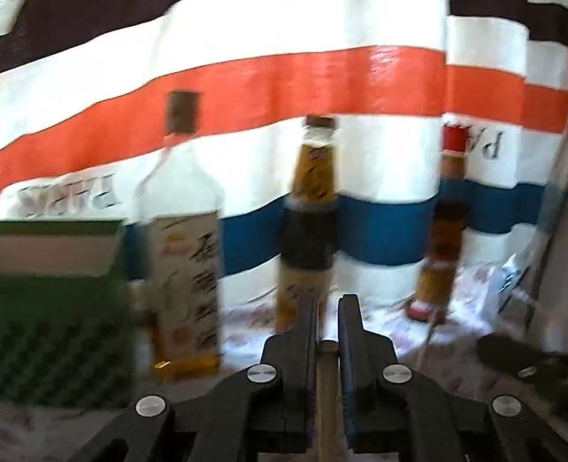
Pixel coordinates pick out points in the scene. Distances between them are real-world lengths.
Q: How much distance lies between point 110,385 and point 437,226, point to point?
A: 386 mm
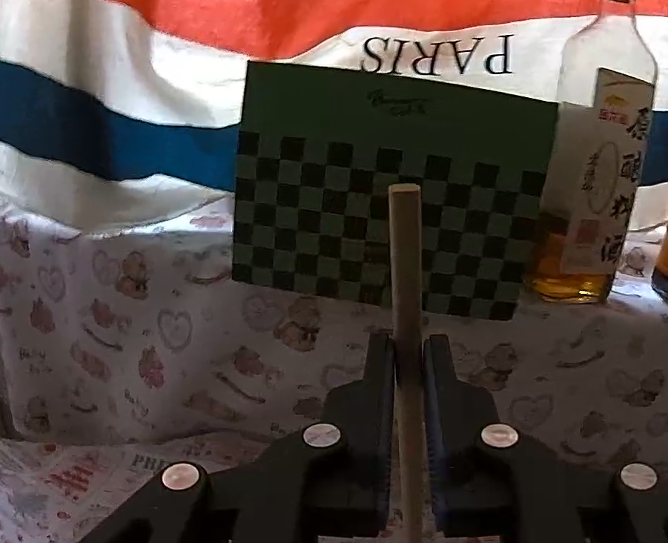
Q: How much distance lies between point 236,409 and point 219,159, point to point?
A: 190 mm
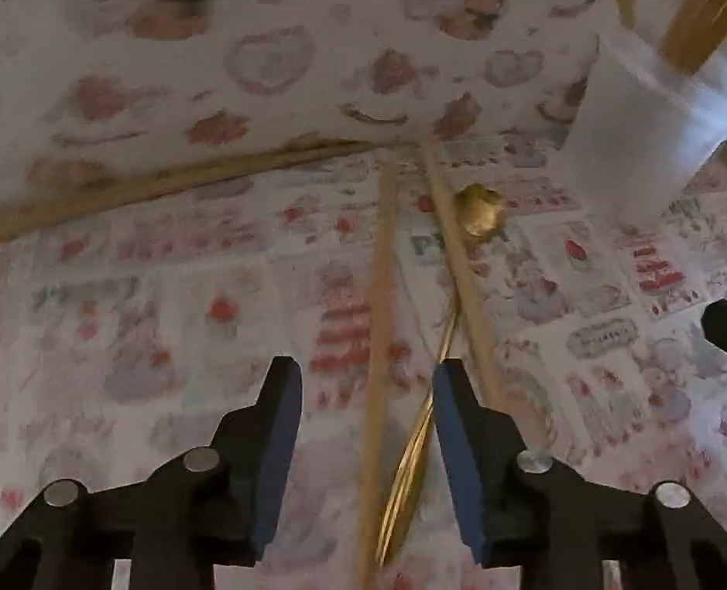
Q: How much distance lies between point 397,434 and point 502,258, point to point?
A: 101 mm
